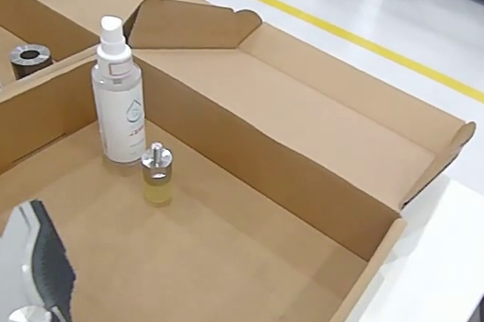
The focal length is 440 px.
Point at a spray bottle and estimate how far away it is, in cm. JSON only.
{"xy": [116, 74], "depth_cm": 35.4}
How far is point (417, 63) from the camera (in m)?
1.997
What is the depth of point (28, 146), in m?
0.403
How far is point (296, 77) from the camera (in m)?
0.587
